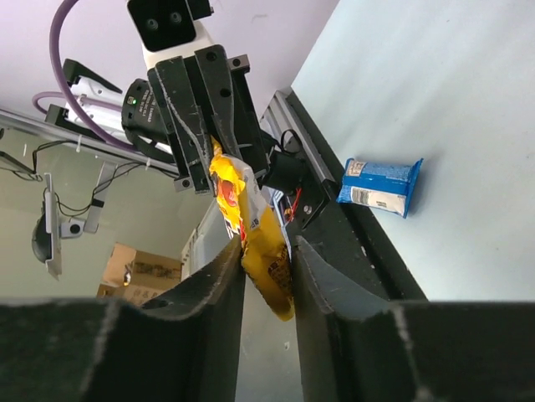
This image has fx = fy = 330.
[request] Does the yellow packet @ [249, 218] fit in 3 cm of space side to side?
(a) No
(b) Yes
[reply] b
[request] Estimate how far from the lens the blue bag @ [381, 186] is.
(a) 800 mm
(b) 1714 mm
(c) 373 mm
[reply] c
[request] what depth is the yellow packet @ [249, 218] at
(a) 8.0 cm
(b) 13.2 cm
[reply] b
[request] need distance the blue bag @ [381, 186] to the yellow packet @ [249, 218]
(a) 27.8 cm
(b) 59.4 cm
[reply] a
